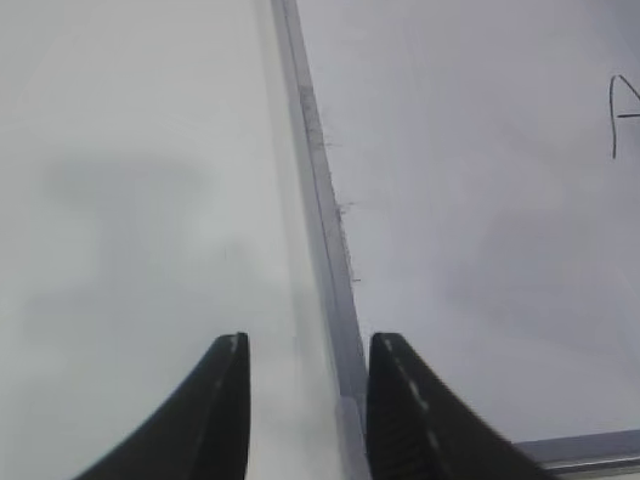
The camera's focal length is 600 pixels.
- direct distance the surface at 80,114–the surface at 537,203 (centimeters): 30.7
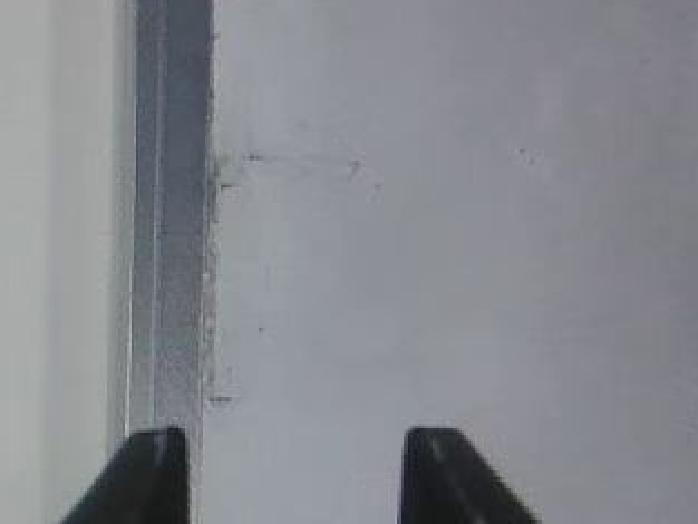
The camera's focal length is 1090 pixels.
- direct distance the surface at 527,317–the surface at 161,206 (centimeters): 9.1
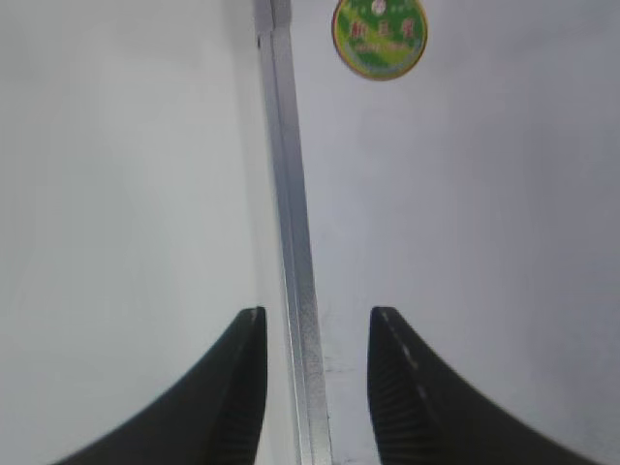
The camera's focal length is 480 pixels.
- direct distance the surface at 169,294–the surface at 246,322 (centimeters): 17.1
